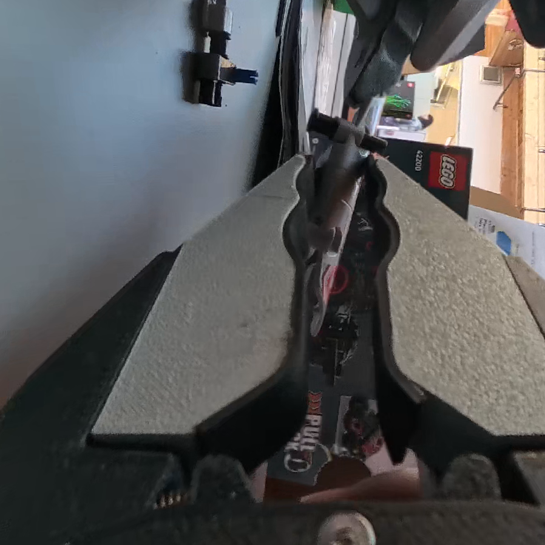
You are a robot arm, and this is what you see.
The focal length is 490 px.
- I need to know which of point (x=47, y=29) and point (x=544, y=39) is farther from the camera.
- Point (x=544, y=39) is deeper.
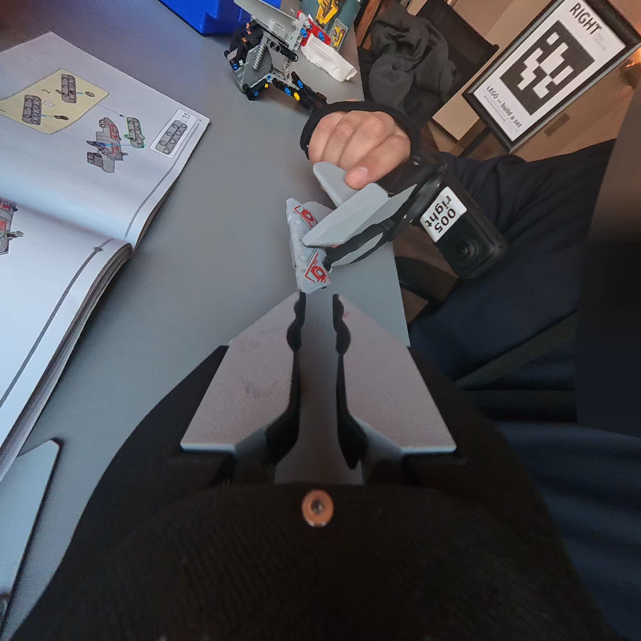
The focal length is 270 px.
- I need to know which of point (x=217, y=157) and point (x=466, y=439) is farther from the camera.
- Point (x=217, y=157) is deeper.
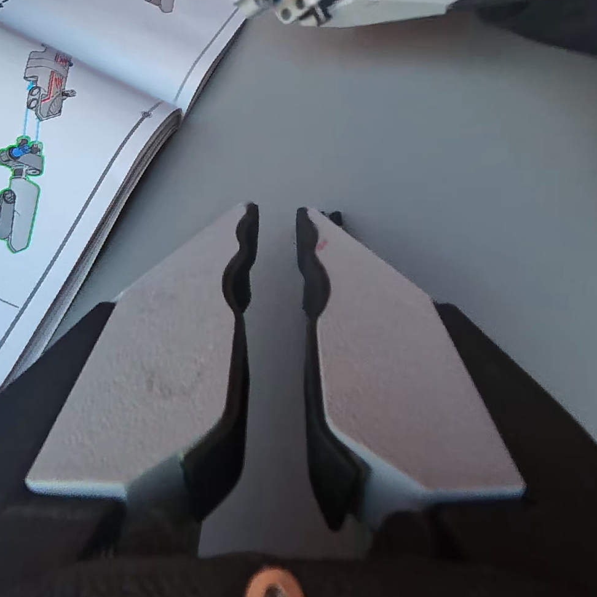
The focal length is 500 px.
- I need to know which of point (x=328, y=370) and point (x=556, y=55) is farther from the camera.
- Point (x=556, y=55) is deeper.
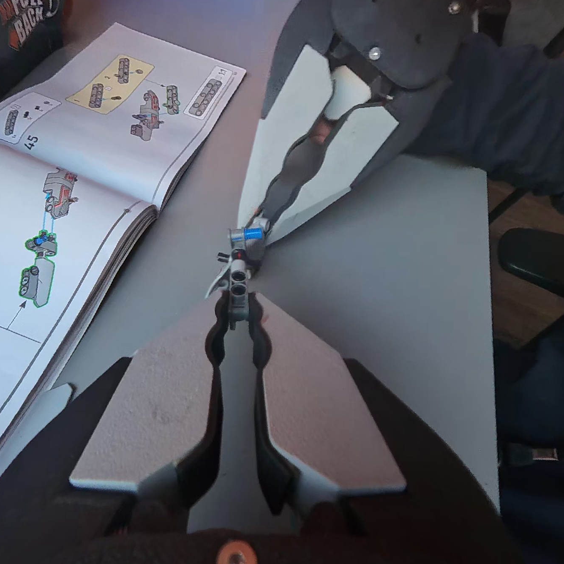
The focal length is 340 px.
- I need to know which of point (x=486, y=398) and point (x=33, y=180) is farther from the camera.
- Point (x=486, y=398) is deeper.
